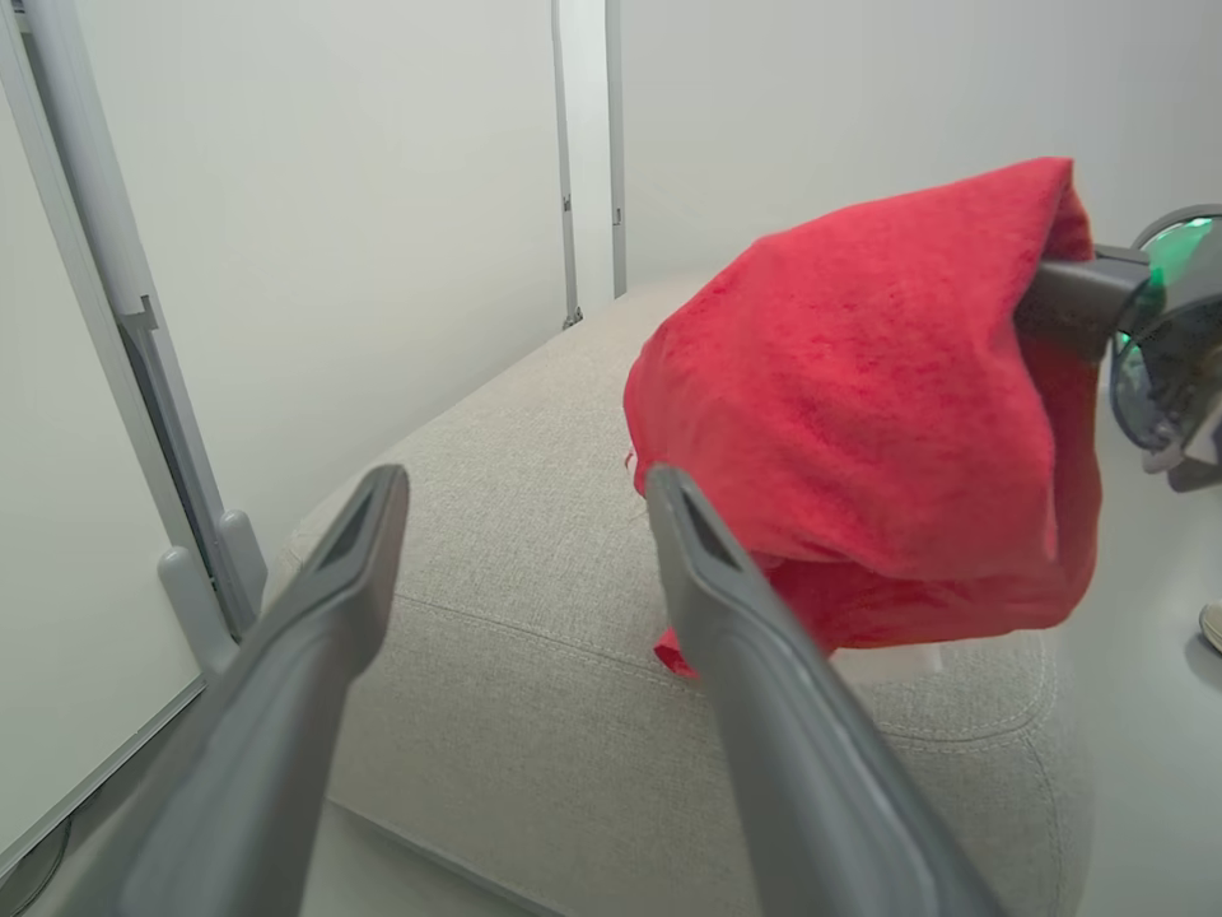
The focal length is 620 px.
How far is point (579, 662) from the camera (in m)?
0.355
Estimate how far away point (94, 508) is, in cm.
58.9
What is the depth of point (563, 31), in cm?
130.6
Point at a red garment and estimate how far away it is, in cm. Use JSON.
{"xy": [878, 431], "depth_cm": 15.3}
